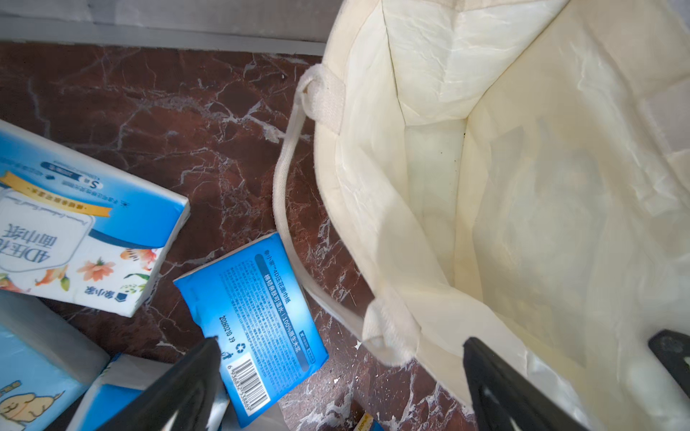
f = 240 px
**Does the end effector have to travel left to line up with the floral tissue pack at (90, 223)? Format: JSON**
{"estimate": true}

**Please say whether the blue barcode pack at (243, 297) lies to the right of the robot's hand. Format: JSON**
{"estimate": false}

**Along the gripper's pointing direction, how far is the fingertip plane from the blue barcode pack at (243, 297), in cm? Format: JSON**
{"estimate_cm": 9.4}

